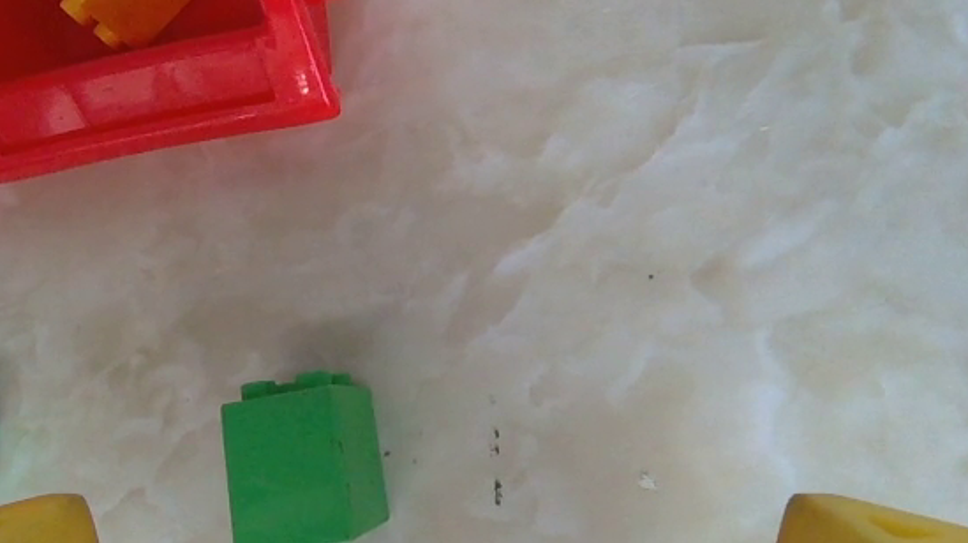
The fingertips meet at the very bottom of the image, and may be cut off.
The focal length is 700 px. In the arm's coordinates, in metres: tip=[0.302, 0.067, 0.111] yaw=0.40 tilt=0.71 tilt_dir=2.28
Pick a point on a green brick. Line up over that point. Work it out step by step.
Green brick: pixel (305, 464)
Going straight down, the gripper lands at: (531, 474)
Gap right in the picture ≈ -0.052 m
Gap up in the picture ≈ 0.003 m
Picture right, in the arm's axes = (cos(yaw), sin(yaw)) = (cos(0.40), sin(0.40)) = (0.921, 0.389)
Picture up, in the arm's axes = (-sin(yaw), cos(yaw)) = (-0.389, 0.921)
Move = gap right × picture right + gap up × picture up = -0.052 × (0.921, 0.389) + 0.003 × (-0.389, 0.921) = (-0.049, -0.017) m
Goal = tip + move = (0.302, 0.067) + (-0.049, -0.017) = (0.253, 0.050) m
Length of the move = √((-0.049)² + (-0.017)²) = 0.052 m
Lined up to begin with (within 0.02 m)? 0.052 ≥ 0.02, so no
